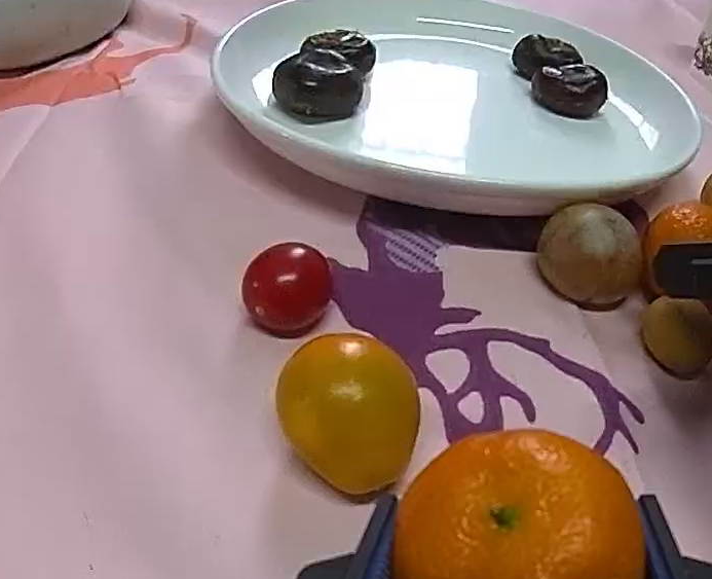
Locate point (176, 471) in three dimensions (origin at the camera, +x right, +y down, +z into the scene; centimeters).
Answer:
(-5.3, 4.9, 16.9)

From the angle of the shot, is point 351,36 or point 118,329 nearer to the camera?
point 118,329

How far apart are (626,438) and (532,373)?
0.037m

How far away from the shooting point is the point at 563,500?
0.089m

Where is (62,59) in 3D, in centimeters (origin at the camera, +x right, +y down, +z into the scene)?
(-20.9, -15.7, 38.1)

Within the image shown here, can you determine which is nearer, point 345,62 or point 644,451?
point 644,451

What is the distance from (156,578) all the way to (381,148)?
207 millimetres

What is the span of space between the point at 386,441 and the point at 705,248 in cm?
11.3

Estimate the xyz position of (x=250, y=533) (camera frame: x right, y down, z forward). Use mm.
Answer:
(-30, 63, 157)

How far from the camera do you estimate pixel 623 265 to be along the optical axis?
0.212 m

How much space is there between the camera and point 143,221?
0.248 meters

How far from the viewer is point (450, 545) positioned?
91 millimetres

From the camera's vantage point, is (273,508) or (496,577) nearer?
(496,577)

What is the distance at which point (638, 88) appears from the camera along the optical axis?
34.0cm

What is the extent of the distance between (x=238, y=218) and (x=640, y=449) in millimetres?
173

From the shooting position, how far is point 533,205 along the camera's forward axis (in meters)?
0.231

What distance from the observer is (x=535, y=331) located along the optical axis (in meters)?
0.212

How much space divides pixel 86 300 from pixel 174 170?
0.271 ft

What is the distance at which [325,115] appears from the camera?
300 mm

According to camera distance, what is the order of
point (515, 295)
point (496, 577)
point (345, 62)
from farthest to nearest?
point (345, 62)
point (515, 295)
point (496, 577)

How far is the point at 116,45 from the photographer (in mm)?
381

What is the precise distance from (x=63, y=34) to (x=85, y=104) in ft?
0.294

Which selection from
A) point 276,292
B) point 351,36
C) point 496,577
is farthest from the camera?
point 351,36
